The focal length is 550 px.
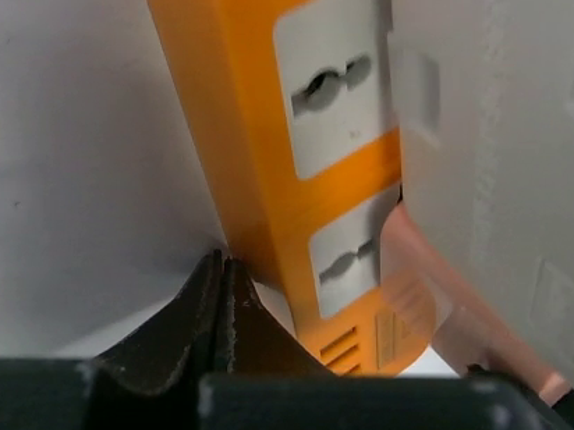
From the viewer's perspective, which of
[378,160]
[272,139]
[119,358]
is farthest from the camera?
[378,160]

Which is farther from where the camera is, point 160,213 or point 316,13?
point 160,213

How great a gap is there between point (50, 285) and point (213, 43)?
0.071 meters

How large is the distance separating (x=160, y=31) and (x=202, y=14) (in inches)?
0.79

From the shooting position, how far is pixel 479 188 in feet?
0.311

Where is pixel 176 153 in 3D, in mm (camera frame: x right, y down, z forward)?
(-25, -14, 120)

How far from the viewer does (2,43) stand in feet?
0.282

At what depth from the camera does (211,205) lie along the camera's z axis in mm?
135

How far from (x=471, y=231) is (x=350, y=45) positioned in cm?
4.1

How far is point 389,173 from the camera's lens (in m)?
0.125

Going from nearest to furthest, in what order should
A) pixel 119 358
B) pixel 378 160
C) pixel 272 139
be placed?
pixel 119 358 → pixel 272 139 → pixel 378 160

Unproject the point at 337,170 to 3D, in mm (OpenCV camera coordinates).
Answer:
(11, -9, 115)

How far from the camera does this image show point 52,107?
0.097 meters

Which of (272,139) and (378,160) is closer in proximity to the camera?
(272,139)

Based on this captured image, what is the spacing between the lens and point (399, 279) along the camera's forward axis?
0.465ft

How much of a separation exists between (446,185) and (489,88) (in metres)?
0.026

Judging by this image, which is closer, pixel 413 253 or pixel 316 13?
pixel 316 13

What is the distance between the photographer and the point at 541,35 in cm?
6.8

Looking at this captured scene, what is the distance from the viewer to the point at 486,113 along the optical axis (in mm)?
84

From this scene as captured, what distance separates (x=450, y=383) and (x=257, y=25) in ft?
0.208

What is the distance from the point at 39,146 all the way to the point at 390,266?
0.288 feet

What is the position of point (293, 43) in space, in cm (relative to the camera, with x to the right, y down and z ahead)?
(0.1, -2.8, 8.8)

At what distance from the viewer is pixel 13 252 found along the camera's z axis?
110 millimetres
